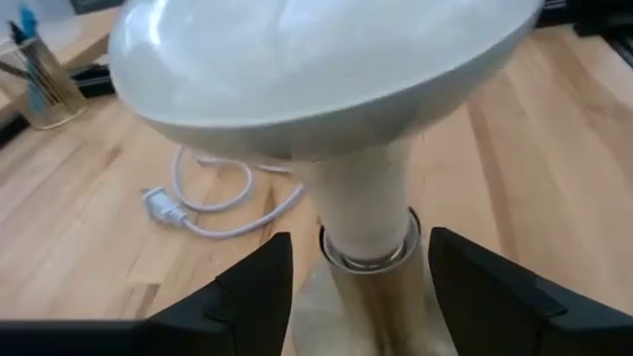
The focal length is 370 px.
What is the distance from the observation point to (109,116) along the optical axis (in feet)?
1.688

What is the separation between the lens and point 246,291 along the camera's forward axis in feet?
0.223

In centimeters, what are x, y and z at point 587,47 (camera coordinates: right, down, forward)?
(28.1, -13.6, 37.0)

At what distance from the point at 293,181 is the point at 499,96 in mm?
209

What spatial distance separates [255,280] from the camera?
0.237 ft

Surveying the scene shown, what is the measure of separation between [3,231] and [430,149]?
0.399 meters

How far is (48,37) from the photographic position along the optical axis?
2.526ft

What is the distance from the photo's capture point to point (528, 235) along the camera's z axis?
0.219m

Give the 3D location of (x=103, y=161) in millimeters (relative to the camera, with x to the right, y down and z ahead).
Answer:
(-237, -18, 417)

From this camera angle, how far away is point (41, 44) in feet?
1.621

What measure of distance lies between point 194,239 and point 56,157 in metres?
0.286

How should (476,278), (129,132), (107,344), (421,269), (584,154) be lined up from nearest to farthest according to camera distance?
(107,344)
(476,278)
(421,269)
(584,154)
(129,132)

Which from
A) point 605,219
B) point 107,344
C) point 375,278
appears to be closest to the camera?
point 107,344

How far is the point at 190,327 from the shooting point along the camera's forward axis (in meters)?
0.056

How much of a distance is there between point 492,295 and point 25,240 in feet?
1.297

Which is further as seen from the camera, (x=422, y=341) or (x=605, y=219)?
(x=605, y=219)

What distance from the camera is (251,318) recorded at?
66 millimetres

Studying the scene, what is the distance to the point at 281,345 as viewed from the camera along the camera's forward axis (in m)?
0.090

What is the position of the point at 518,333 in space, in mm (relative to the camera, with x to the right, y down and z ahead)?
(36, 28, 63)

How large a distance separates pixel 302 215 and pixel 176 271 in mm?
99

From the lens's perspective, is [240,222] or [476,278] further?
[240,222]

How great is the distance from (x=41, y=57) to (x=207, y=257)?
424 mm

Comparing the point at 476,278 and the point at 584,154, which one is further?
the point at 584,154
